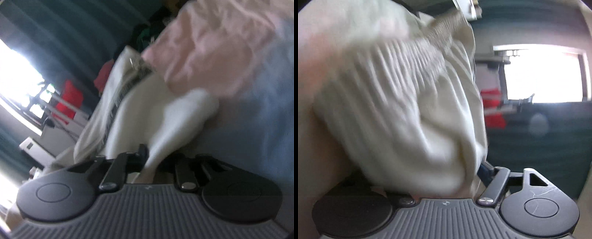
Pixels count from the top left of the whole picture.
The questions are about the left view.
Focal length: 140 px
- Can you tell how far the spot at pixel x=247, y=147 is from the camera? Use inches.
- 3.4 inches
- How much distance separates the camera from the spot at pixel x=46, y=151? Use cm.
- 87.2 centimetres
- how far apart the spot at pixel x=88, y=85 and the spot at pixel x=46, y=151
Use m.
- 0.739 metres
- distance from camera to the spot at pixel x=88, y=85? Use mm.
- 1215 millimetres
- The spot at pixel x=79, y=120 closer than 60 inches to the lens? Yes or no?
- Yes
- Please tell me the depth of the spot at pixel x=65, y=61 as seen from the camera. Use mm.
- 1053 millimetres
